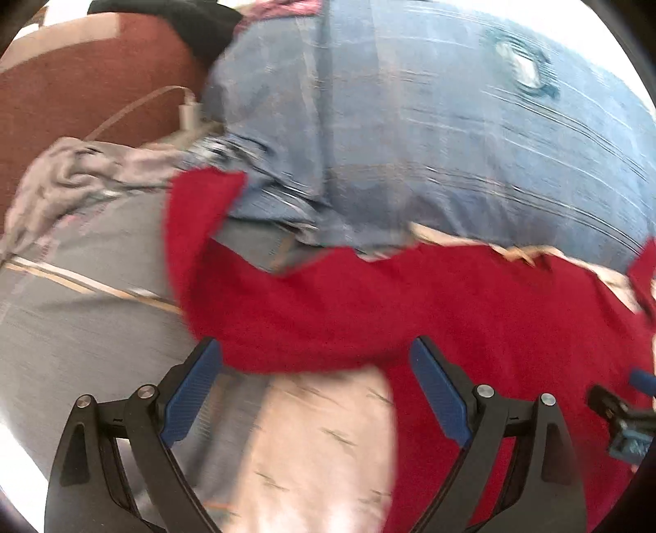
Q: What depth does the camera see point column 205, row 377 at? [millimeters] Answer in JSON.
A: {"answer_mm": 90}
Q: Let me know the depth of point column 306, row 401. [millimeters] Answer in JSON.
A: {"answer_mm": 171}
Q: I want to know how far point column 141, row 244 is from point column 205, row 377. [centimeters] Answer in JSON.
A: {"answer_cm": 17.4}
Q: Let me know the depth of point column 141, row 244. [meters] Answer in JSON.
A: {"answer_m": 0.198}
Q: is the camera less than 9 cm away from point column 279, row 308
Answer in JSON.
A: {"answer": false}
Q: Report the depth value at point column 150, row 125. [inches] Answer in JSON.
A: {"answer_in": 12.8}
